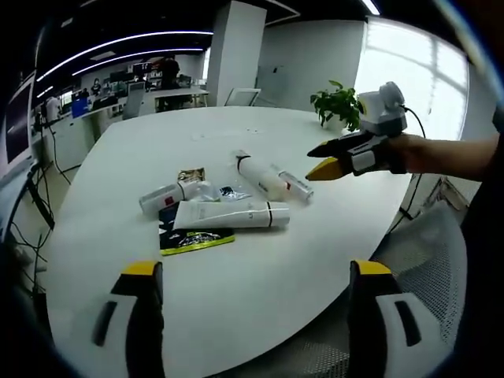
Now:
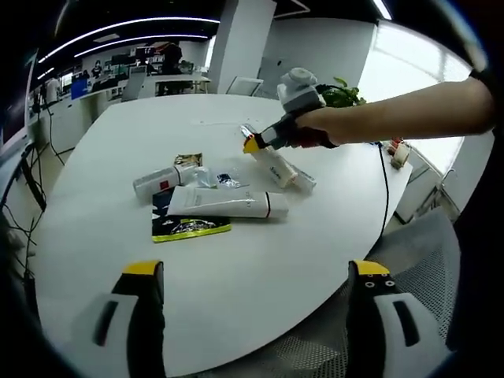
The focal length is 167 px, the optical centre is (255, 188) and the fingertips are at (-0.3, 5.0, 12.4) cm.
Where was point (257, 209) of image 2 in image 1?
[259, 220]
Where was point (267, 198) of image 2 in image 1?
[268, 208]
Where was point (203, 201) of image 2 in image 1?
[207, 215]
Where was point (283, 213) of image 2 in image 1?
[285, 221]
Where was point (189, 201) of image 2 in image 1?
[193, 215]
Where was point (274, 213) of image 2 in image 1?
[276, 222]
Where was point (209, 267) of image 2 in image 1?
[216, 276]
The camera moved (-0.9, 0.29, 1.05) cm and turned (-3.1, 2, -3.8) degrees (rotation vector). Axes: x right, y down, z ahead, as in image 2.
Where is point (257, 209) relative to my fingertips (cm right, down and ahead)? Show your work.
Same point in image 1: (259, 220)
Lens distortion: small
With the camera's turn undone = (259, 220) rotated by (3.1, -2, 3.8) degrees = (251, 211)
Parallax in x = 251 - 257 = -6 px, too small to triangulate
Estimated depth ~ 25.4 cm
Right of the camera = (x - centre x) * depth / focal length = (257 - 255) * 25.4 / 167 = 0.3 cm
Down from the camera = (y - centre y) * depth / focal length = (209 - 188) * 25.4 / 167 = 3.2 cm
Offset = (right, down, depth) - fingertips = (0.3, 3.2, 25.4) - (-0.3, 5.0, 12.4) = (0.6, -1.8, 13.0) cm
Between the fingers? no
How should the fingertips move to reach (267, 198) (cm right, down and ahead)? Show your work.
Same point in image 1: (268, 208)
Lens distortion: small
With the camera's turn undone = (268, 208) rotated by (3.1, -2, 3.8) degrees = (261, 199)
Parallax in x = 261 - 267 = -6 px, too small to triangulate
Estimated depth ~ 26.7 cm
Right of the camera = (x - centre x) * depth / focal length = (267 - 255) * 26.7 / 167 = 1.9 cm
Down from the camera = (y - centre y) * depth / focal length = (198 - 188) * 26.7 / 167 = 1.6 cm
Offset = (right, down, depth) - fingertips = (1.9, 1.6, 26.7) - (-0.3, 5.0, 12.4) = (2.2, -3.4, 14.3) cm
Between the fingers? no
